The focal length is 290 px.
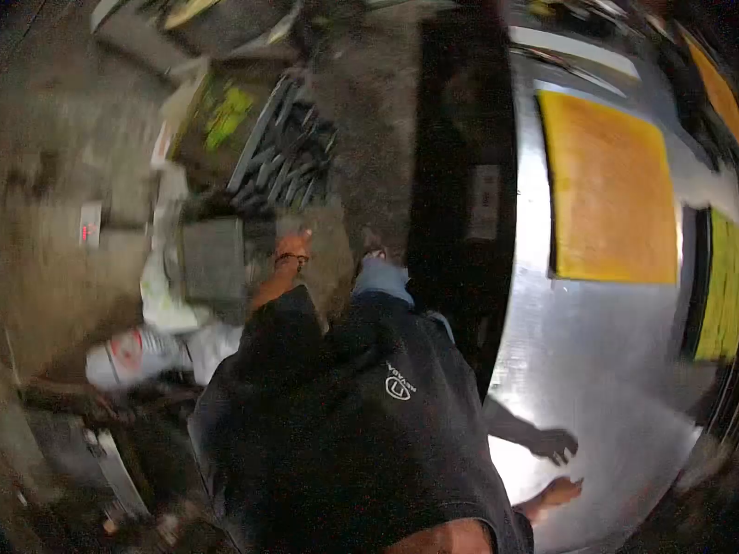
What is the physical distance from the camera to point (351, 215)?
53.10 inches

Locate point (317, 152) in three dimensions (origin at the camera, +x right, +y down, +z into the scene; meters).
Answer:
(-0.233, -0.571, 1.199)

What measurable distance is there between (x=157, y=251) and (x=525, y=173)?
191.4 centimetres

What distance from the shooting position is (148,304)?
1.37 meters

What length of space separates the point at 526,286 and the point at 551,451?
45.3 cm

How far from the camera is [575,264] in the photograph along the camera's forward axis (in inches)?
18.27

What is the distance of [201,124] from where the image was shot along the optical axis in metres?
0.84

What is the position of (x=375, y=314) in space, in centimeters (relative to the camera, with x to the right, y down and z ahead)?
(1.2, 7.6, 58.0)

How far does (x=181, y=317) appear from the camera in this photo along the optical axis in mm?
1462

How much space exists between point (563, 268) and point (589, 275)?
7.3 cm

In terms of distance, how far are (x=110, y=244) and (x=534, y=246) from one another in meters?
2.19

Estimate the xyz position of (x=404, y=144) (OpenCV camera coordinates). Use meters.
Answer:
(0.162, -0.601, 1.188)

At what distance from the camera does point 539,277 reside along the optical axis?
1.675ft

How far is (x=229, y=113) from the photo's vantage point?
0.84 meters

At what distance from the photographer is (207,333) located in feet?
4.87

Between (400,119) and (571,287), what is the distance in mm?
1049

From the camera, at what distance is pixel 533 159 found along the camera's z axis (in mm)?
493
